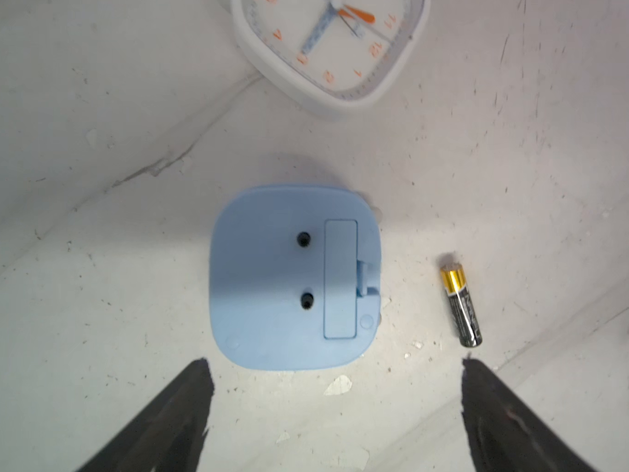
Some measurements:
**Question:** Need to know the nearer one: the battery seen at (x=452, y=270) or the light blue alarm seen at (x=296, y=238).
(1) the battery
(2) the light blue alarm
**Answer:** (2) the light blue alarm

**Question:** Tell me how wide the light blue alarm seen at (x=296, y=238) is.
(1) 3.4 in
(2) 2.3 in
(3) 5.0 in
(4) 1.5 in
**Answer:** (1) 3.4 in

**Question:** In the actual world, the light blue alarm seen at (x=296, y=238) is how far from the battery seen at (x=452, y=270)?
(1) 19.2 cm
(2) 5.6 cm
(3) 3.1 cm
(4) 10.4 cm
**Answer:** (4) 10.4 cm

